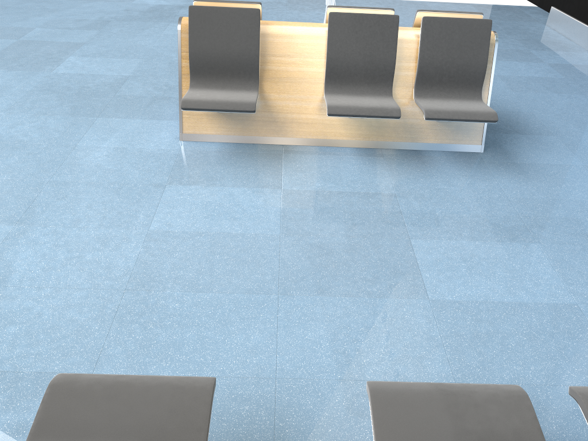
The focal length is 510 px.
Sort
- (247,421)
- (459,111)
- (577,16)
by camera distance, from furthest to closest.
1. (577,16)
2. (459,111)
3. (247,421)

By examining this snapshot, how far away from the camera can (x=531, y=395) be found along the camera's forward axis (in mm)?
2056

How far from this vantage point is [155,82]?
15.5 ft

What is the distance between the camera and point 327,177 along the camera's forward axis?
3.43 metres

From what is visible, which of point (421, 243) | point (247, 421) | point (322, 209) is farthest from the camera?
point (322, 209)

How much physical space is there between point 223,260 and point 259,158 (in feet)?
3.76

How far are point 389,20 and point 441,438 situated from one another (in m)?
2.90

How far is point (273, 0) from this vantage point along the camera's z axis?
7817 mm

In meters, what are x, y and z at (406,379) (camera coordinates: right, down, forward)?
(0.46, 0.65, 2.10)

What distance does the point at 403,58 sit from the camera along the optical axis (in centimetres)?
366

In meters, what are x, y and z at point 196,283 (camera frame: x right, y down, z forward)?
(-0.48, 0.31, 2.51)

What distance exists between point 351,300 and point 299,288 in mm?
259

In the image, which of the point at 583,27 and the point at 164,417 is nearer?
the point at 164,417

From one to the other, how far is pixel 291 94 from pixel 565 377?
2.51 metres

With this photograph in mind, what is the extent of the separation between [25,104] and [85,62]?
3.68ft

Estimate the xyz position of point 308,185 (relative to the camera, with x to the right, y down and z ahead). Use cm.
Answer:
(9, -23, 333)

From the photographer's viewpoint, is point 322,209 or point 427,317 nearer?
point 427,317

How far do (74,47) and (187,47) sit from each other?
2.55 m

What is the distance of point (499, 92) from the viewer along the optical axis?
16.2ft

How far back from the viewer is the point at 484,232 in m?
2.98

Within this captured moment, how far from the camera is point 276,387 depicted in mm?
2035

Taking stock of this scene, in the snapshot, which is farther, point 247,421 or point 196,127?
point 196,127

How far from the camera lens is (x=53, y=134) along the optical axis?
3.77m
